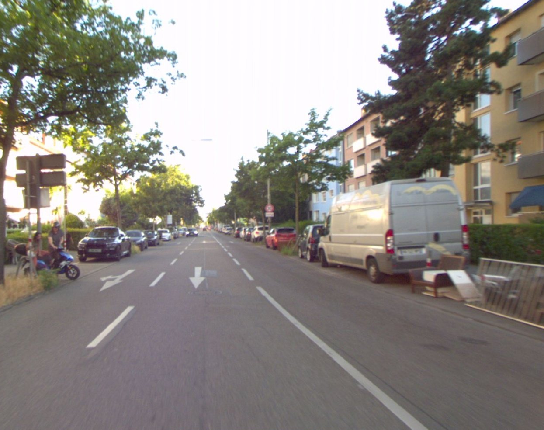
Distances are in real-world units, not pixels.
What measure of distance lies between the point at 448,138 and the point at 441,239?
11.1m

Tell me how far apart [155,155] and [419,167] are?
14410 millimetres

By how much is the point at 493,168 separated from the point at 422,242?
57.1ft

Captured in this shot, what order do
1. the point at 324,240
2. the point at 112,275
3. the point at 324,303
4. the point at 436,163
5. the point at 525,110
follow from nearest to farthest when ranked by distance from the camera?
1. the point at 324,303
2. the point at 112,275
3. the point at 324,240
4. the point at 436,163
5. the point at 525,110

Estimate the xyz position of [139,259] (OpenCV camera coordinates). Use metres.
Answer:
(-7.09, 2.32, 19.91)

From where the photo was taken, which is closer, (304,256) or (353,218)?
(353,218)

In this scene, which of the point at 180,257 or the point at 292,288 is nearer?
the point at 292,288

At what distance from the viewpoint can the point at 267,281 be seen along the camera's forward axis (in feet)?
40.7

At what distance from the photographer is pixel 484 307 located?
8.59 metres

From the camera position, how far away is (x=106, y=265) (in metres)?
16.7

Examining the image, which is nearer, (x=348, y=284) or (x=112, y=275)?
(x=348, y=284)

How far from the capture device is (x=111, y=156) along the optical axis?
20.7 metres

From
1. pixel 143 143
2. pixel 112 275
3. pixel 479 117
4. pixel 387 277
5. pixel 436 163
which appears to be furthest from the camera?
pixel 479 117

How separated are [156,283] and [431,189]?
7698 millimetres

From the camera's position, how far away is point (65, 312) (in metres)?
7.50

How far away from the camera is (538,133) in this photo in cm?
2294

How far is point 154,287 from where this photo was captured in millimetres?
10520

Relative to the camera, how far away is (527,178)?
22.2 meters

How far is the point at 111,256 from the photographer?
684 inches

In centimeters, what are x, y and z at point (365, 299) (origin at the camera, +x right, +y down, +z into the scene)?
(205, 199, 1002)

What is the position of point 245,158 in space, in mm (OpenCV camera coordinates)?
(-2705, -4943, 35630)

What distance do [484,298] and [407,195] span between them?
328 cm

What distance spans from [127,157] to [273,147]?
8639mm
